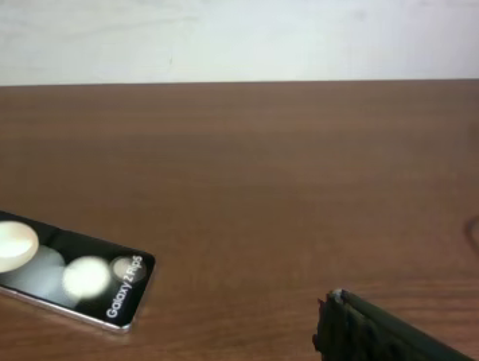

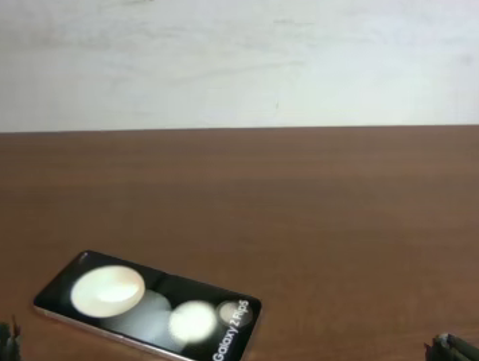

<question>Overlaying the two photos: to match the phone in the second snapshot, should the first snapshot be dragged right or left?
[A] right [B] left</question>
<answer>[A]</answer>
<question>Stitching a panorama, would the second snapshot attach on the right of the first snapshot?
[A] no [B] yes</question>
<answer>[A]</answer>
